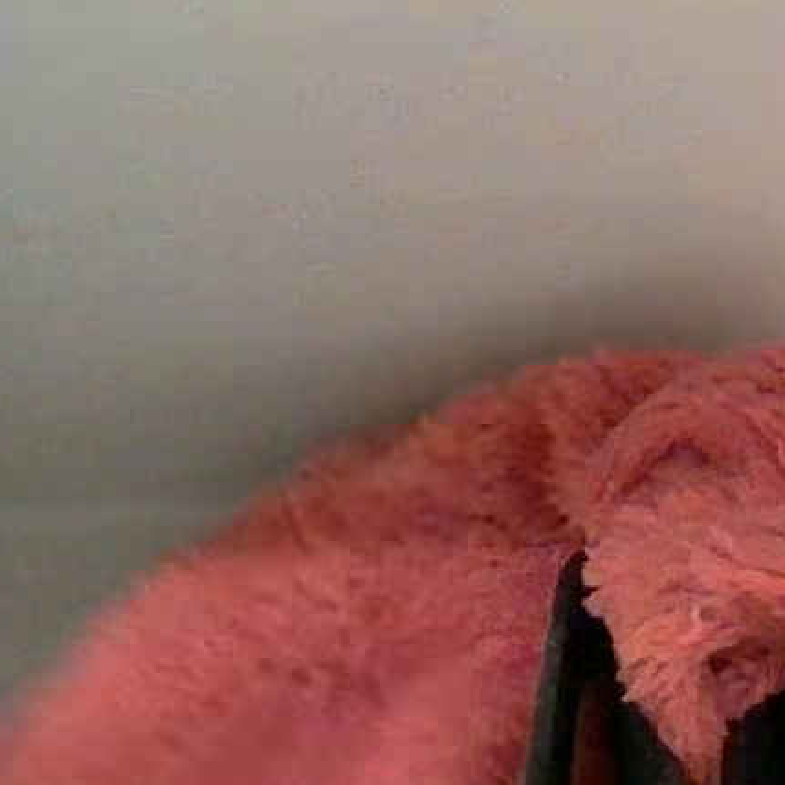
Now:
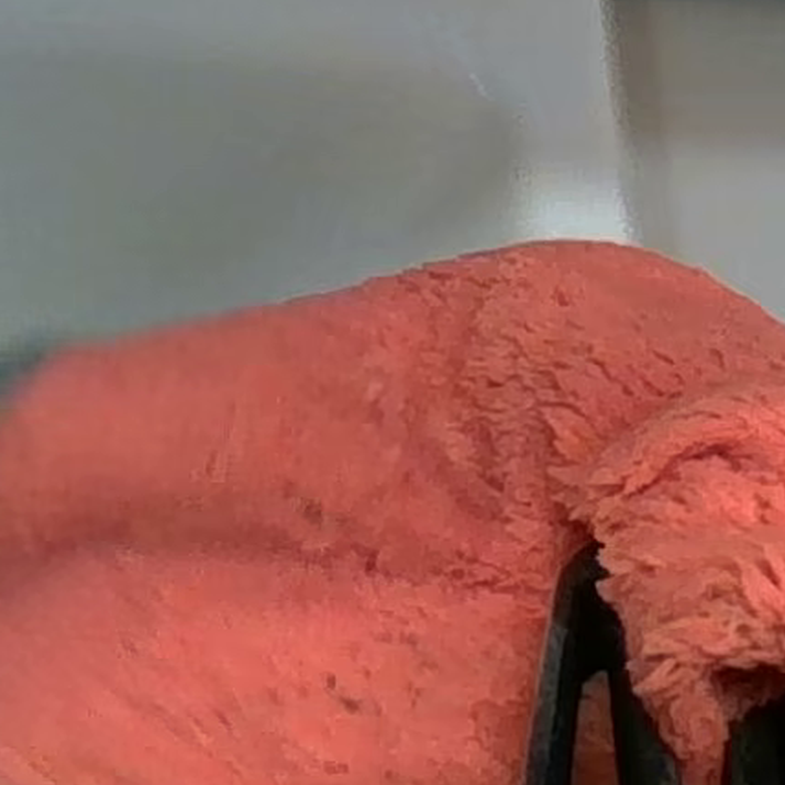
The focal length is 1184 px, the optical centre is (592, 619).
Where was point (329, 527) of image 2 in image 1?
moved
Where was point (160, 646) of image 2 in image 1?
moved
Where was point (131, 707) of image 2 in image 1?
moved
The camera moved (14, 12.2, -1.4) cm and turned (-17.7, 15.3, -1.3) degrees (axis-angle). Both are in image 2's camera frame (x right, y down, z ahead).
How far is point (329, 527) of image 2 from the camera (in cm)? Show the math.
Same point in image 1: it moved, so can't triangulate
Estimated depth ≈ 12.1 cm
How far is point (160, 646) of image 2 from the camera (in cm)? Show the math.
Same point in image 1: it moved, so can't triangulate
Estimated depth ≈ 11.9 cm
